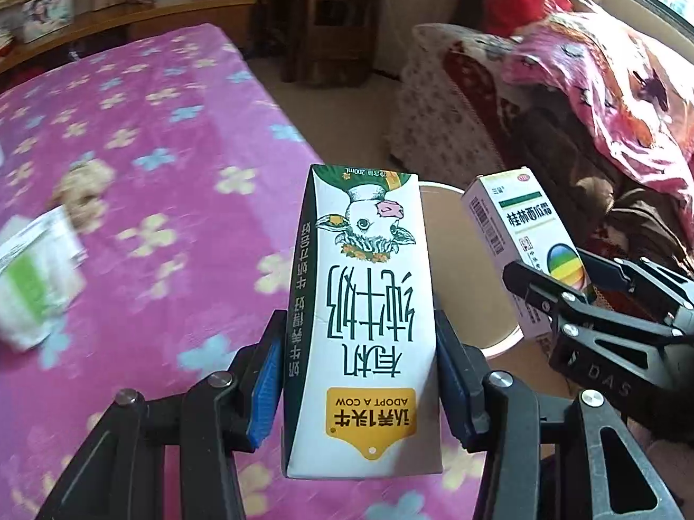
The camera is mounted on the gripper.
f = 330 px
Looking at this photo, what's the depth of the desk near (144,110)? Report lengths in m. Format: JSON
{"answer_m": 0.325}
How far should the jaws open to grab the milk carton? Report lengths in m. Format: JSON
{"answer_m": 0.047}
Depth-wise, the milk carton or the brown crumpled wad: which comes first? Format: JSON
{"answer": "milk carton"}
